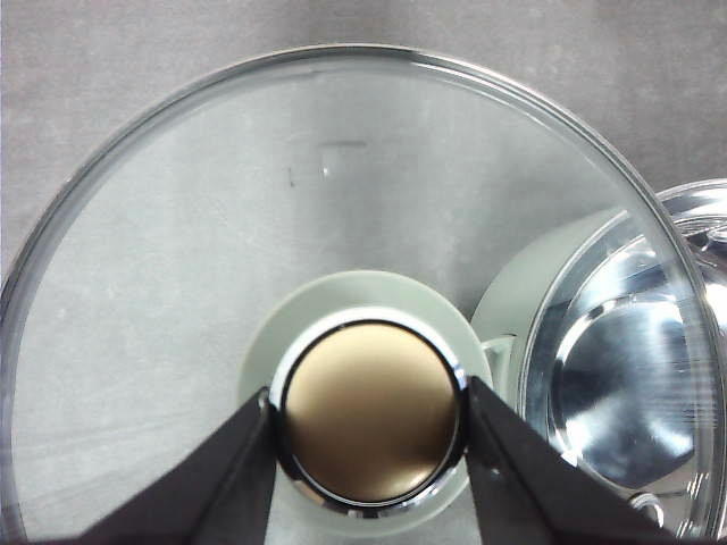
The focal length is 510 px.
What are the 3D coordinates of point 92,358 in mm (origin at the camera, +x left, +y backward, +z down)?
(206, -375, 63)

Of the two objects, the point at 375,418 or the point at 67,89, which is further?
the point at 67,89

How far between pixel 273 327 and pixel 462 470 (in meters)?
0.06

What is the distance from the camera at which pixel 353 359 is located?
0.366 feet

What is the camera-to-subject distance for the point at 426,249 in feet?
1.30

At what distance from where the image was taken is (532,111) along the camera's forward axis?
18.0 centimetres

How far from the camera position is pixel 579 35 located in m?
0.42

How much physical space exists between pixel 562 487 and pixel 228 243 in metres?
0.34

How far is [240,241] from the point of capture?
15.37 inches

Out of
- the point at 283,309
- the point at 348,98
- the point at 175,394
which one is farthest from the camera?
the point at 348,98

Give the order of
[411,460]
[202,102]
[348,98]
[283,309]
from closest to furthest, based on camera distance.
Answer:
[411,460] < [283,309] < [202,102] < [348,98]

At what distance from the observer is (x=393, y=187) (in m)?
0.40

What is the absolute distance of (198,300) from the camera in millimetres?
383

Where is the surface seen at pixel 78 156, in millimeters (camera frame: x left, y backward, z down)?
(226, -392, -87)

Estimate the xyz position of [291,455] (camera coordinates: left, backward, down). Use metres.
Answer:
(0.018, -0.108, 0.039)

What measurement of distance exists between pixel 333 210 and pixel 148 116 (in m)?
0.24

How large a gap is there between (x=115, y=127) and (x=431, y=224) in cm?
25.2

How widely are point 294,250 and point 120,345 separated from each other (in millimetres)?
143

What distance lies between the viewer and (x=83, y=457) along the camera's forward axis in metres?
0.37

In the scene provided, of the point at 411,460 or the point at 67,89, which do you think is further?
the point at 67,89

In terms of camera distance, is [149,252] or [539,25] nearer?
[149,252]

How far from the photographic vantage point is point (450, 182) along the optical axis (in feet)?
1.33

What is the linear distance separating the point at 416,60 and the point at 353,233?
0.742ft
